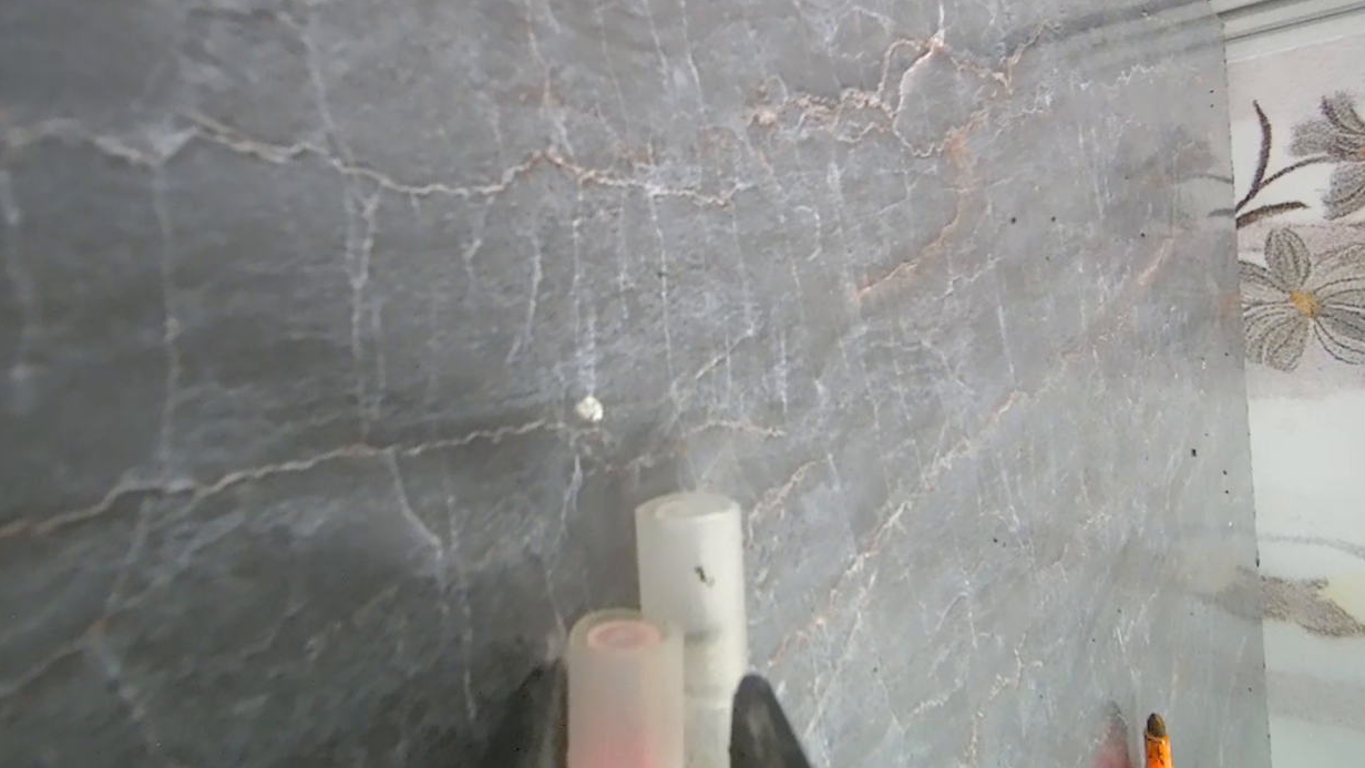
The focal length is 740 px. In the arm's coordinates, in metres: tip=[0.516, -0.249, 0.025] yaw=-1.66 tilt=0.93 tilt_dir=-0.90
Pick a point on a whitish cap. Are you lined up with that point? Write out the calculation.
Whitish cap: at (690, 582)
Going straight down, the gripper lands at: (634, 712)
Gap right in the image ≈ 0.012 m
Gap up in the image ≈ 0.013 m
Image right, in the arm's axes = (cos(yaw), sin(yaw)) = (cos(-1.66), sin(-1.66)) = (-0.089, -0.996)
Image up, in the arm's axes = (-sin(yaw), cos(yaw)) = (0.996, -0.089)
Move = gap right × image right + gap up × image up = 0.012 × (-0.089, -0.996) + 0.013 × (0.996, -0.089) = (0.012, -0.013) m
Goal = tip + move = (0.516, -0.249) + (0.012, -0.013) = (0.528, -0.262) m
Distance to move = √(0.012² + (-0.013)²) = 0.018 m
Lined up (within 0.02 m)? 0.018 < 0.02, so yes
